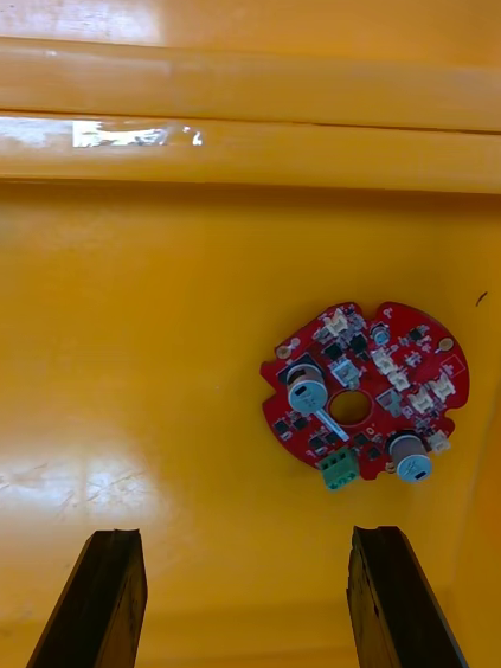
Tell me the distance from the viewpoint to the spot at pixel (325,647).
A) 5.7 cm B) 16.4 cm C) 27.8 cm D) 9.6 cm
C
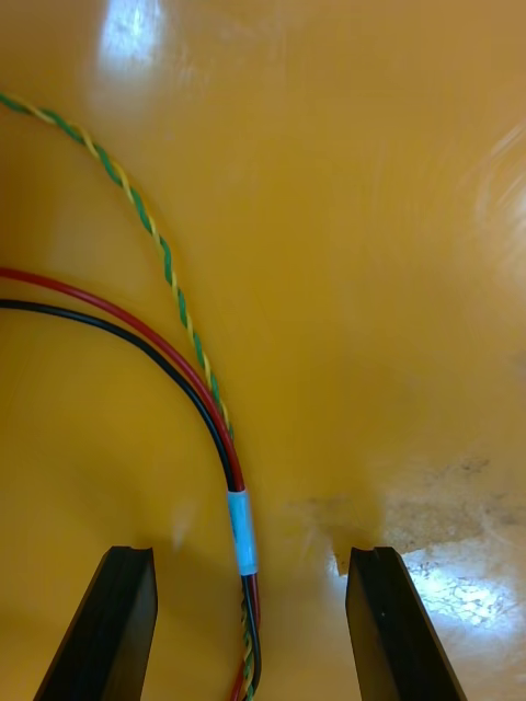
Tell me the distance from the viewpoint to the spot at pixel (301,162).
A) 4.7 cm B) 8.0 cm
B
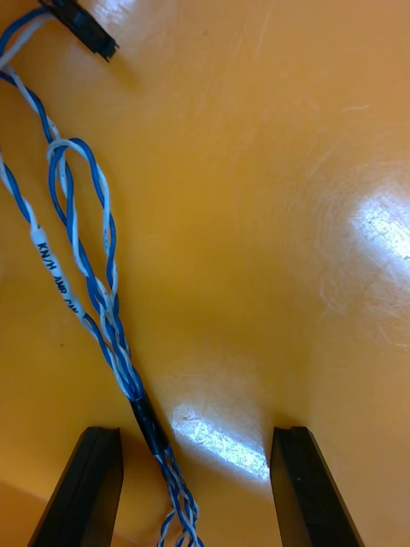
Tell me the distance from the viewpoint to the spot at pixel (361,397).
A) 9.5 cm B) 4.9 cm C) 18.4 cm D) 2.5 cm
A
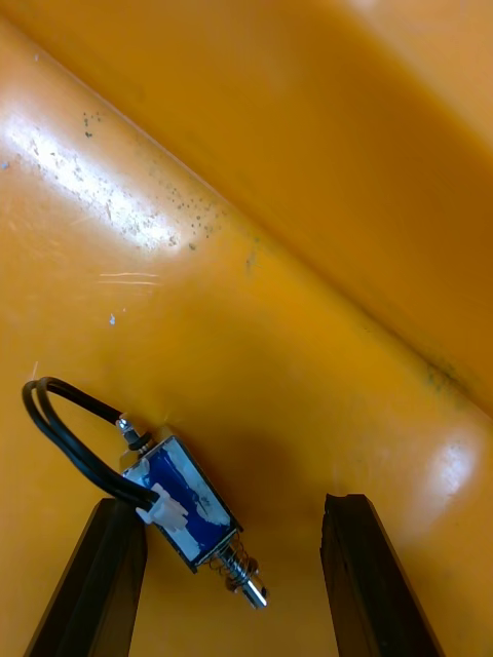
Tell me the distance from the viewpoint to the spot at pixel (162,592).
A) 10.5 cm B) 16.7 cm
A
